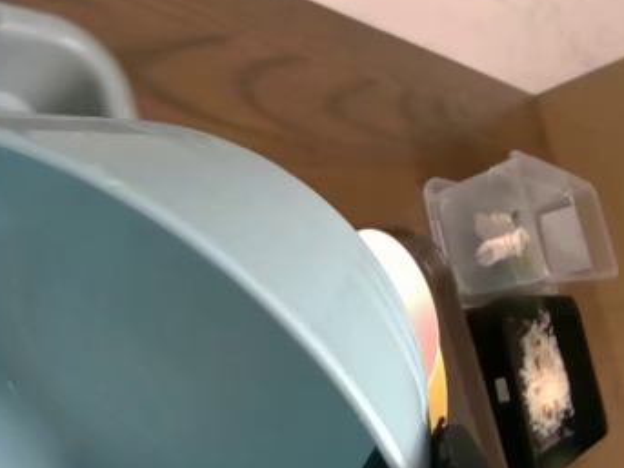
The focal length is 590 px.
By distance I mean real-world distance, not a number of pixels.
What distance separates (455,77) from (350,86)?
27.0cm

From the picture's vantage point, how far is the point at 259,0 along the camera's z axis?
0.492 meters

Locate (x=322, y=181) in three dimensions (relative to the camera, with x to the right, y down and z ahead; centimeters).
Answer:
(1.1, -4.2, 48.5)

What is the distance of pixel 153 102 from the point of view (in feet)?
1.248

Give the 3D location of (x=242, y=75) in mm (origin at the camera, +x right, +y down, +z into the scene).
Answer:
(-48, -115, 448)

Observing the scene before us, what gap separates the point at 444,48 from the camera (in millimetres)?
735

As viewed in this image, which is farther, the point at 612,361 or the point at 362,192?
the point at 612,361

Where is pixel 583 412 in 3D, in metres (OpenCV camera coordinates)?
(0.361, 0.239, 0.736)

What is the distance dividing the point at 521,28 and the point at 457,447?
761 mm

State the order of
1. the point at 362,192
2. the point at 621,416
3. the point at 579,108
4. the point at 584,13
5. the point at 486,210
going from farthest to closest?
the point at 579,108 > the point at 621,416 > the point at 584,13 > the point at 486,210 > the point at 362,192

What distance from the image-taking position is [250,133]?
1.430 ft

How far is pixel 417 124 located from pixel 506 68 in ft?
1.064

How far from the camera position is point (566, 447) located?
0.652 m

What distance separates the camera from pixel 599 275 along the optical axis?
727 millimetres

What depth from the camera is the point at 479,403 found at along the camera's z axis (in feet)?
1.799

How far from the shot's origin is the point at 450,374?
1.750 ft

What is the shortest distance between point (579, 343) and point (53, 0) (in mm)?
698

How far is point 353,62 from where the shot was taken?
0.578m

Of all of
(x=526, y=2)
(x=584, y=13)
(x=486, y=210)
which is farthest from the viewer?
(x=584, y=13)

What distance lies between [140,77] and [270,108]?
10.8 cm

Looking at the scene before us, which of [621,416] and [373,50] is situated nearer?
[373,50]

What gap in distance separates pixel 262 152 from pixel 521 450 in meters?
0.365

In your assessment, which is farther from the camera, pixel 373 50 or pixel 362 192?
pixel 373 50
